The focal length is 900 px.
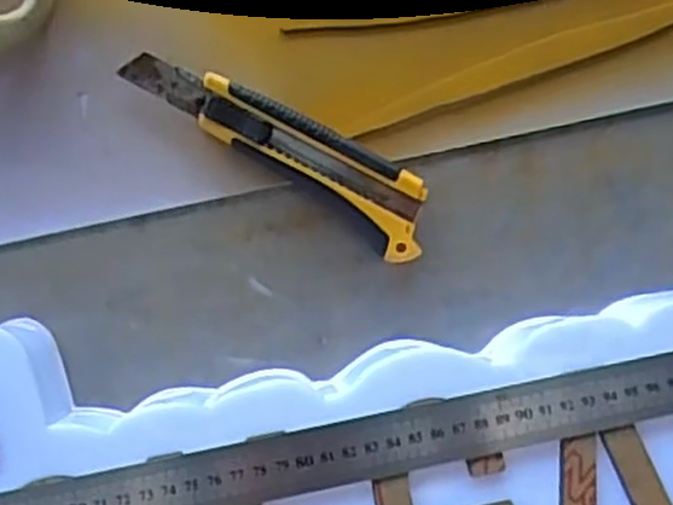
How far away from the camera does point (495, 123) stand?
1.560ft

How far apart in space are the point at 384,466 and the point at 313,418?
0.124 ft

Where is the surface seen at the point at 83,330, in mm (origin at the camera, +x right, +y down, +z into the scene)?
(-129, 40, 454)

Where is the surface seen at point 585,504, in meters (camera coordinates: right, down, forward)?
(0.111, 0.113, 0.405)

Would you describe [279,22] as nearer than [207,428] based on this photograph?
No

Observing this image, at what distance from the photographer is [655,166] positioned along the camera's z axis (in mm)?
480

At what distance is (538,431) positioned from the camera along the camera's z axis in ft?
1.324

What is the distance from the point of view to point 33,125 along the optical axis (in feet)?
1.508

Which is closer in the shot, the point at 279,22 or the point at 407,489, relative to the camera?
the point at 407,489

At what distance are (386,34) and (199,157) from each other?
12.0cm

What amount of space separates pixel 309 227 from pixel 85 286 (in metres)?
0.119

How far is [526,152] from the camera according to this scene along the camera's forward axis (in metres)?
0.477

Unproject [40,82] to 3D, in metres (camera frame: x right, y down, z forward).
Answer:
(-0.153, -0.088, 0.459)

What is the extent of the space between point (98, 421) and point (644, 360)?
0.810 feet

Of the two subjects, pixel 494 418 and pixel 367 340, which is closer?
pixel 494 418

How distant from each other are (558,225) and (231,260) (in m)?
0.172

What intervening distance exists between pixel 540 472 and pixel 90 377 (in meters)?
0.224

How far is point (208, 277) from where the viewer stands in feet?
1.515

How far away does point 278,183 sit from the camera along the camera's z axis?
461 mm

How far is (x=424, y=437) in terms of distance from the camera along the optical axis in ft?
1.306

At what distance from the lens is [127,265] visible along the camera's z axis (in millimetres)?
458
